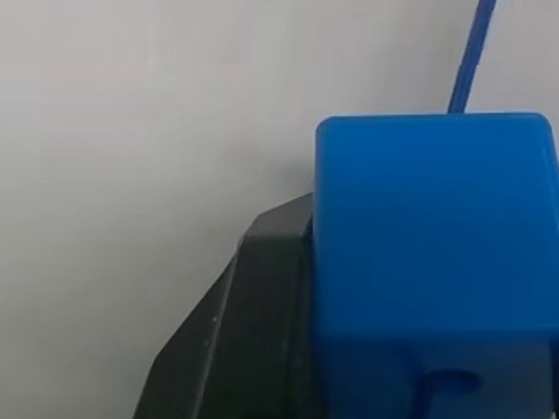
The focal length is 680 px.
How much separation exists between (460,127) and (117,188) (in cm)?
6.5

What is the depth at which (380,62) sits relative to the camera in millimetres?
117

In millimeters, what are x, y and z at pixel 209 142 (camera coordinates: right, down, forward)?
(-12, -12, 119)

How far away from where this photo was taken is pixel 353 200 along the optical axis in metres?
0.075

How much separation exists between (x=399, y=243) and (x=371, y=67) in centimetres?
5.4

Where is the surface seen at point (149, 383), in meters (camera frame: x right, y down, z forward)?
(-0.012, 0.016, 0.066)

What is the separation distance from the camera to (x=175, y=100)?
12.2 centimetres

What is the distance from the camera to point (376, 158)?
77 mm

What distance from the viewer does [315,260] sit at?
0.243ft

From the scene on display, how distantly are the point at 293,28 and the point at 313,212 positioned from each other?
5.5 centimetres

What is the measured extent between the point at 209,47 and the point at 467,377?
7.6 cm

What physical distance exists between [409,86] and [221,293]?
59 mm

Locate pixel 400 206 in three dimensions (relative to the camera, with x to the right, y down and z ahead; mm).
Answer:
(13, 0, 74)

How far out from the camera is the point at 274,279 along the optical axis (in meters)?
0.071

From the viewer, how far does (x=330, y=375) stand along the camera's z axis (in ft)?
0.252

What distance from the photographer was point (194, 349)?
0.068 meters

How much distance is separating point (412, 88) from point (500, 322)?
5.9cm

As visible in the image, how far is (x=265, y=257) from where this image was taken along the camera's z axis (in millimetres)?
75
